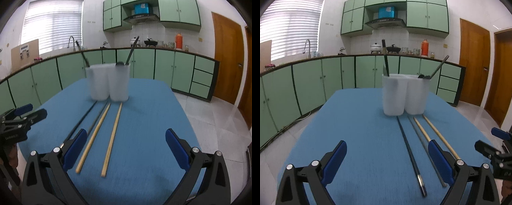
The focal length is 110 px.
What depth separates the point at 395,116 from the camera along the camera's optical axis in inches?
12.76

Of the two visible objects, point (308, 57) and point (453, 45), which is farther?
point (453, 45)

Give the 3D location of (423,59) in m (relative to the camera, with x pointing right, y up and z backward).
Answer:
(0.623, 0.733, -1.569)

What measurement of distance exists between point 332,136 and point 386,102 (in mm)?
180

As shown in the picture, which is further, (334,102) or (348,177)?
(334,102)

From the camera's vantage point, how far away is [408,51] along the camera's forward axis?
173.8 centimetres

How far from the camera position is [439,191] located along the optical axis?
0.351 ft

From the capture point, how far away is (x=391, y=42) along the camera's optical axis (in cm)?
210.8

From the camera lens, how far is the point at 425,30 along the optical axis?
149.2 centimetres

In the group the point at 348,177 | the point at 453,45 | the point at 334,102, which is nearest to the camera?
the point at 348,177

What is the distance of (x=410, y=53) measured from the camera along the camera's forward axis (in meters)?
1.763

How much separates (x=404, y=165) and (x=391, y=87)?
0.200 meters

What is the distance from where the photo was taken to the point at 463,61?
170.3cm

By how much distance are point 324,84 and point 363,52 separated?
1.470 meters

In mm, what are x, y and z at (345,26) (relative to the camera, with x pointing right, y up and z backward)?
(-931, 1794, -1831)

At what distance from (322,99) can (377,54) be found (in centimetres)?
124.5

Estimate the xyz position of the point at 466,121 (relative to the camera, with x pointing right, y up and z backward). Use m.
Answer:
(0.309, -0.066, -0.308)

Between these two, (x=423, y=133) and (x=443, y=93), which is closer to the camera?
(x=423, y=133)

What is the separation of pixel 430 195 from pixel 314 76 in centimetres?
158.0

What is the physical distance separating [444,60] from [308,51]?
1949 millimetres

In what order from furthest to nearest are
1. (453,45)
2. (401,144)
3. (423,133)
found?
1. (453,45)
2. (423,133)
3. (401,144)

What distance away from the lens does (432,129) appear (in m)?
0.269

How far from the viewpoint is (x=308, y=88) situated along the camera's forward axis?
3.644 feet
